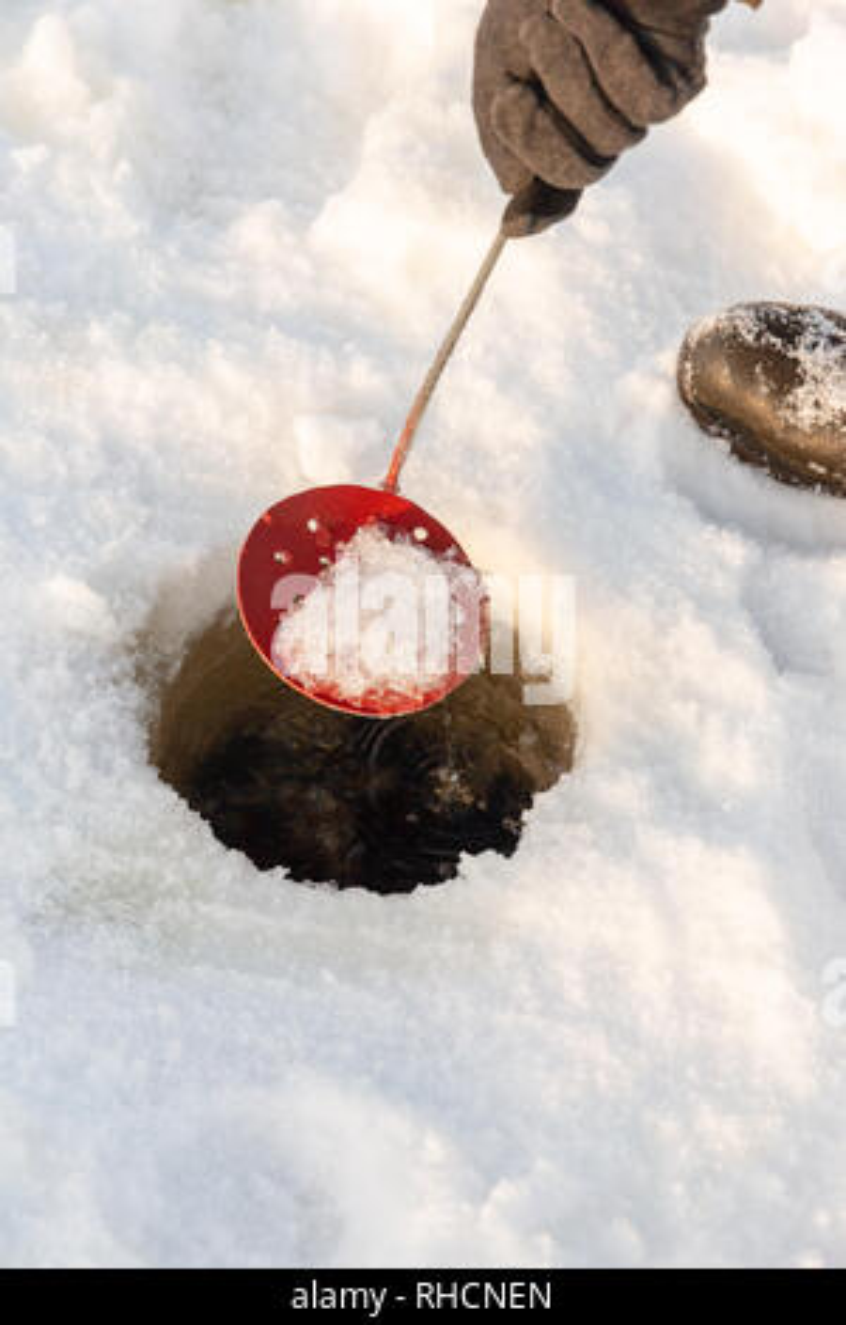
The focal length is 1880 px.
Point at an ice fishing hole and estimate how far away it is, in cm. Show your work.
Location: (348, 771)
Endpoints: (150, 737), (545, 787)
Size in pixels = √((545 − 150)² + (787 − 737)²) = 398 px
Real size ≈ 23.4 cm
Distance = focal length × real size / size in pixels = 1880 × 23.4 / 398 = 110.5 cm
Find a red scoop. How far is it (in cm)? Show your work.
Location: (322, 539)
Endpoints: (311, 697), (503, 229)
Size in pixels = √((503 − 311)² + (697 − 229)²) = 506 px
Real size ≈ 27.2 cm
Distance = focal length × real size / size in pixels = 1880 × 27.2 / 506 = 101.1 cm
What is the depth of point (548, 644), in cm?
106.3
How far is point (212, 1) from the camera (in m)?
1.326
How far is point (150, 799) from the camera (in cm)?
96.5
